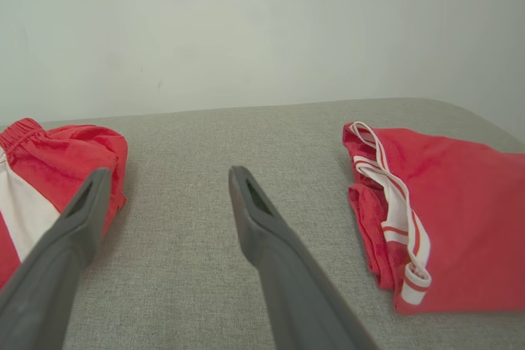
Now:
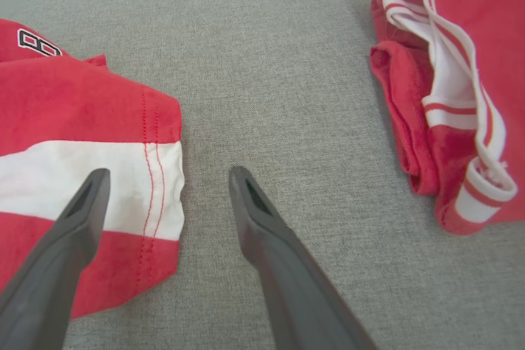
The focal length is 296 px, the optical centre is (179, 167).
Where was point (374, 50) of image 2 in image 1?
[350, 189]
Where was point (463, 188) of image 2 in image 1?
[404, 281]
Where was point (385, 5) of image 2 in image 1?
[355, 161]
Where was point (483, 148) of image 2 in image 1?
[413, 255]
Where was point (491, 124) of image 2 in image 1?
[419, 240]
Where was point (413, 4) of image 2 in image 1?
[372, 162]
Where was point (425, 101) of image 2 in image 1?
[382, 225]
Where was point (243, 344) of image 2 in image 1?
out of view
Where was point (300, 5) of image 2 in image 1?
[301, 154]
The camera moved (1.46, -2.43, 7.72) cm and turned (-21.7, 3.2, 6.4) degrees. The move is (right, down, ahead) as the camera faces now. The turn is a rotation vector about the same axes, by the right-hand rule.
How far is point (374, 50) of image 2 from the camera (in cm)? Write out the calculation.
In image 1: (350, 189)
Lens distortion: small
Without the rotation = (350, 189) rotated by (21.7, -3.2, -6.4) degrees = (332, 56)
Shift in x = 332 - 374 = -42 px
Pixels from centre = 332 - 179 = 153 px
Depth = (focal length * move right - pixels from centre * move ahead) / shift = (296 * 1.46 - 153 * 7.72) / (-42) = (432.16 - 1181.16) / (-42) = -749 / (-42) = 17.8 cm
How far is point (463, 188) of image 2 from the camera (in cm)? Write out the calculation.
In image 1: (404, 281)
Lens distortion: too large to triangulate
Depth ~ 11.4 cm
